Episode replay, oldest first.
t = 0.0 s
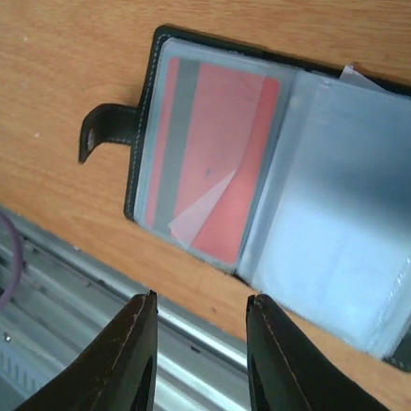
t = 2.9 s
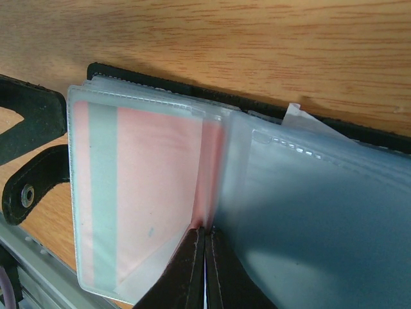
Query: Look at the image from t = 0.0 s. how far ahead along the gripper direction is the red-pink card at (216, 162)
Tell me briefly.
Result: About 80 mm along the axis.
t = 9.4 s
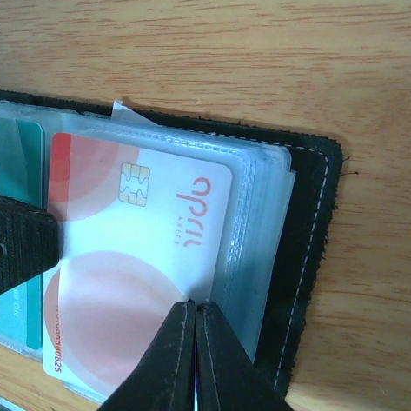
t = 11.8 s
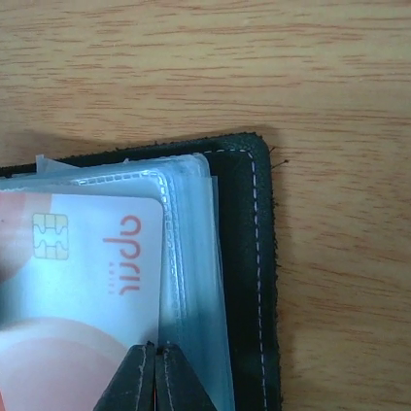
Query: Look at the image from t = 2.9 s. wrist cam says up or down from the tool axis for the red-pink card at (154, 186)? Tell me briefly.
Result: Move the hand up.
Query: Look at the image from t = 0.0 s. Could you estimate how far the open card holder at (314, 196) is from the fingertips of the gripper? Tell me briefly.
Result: 71 mm away.
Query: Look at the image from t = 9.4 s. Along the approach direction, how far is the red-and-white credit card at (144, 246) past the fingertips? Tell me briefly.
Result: About 10 mm, forward only.
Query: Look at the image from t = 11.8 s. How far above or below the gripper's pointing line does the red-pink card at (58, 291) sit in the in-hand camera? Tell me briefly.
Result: The red-pink card at (58, 291) is 18 mm up.
